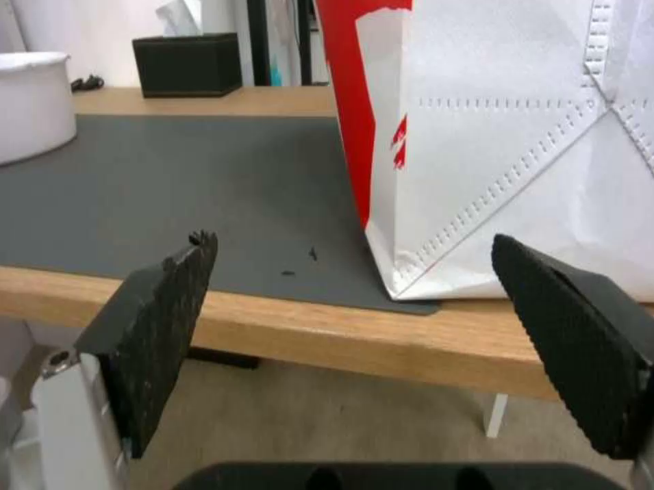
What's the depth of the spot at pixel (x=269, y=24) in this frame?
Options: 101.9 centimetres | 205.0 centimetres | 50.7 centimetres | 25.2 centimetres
101.9 centimetres
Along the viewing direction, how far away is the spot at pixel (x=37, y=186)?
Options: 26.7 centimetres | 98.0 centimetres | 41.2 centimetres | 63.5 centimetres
41.2 centimetres
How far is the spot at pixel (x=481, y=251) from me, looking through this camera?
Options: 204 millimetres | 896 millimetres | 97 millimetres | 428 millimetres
204 millimetres
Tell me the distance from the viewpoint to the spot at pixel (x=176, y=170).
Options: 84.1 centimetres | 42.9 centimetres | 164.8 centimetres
42.9 centimetres
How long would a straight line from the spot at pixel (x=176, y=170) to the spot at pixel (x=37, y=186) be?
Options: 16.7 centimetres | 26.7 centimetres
16.7 centimetres
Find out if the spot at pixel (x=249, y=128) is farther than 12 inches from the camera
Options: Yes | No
Yes
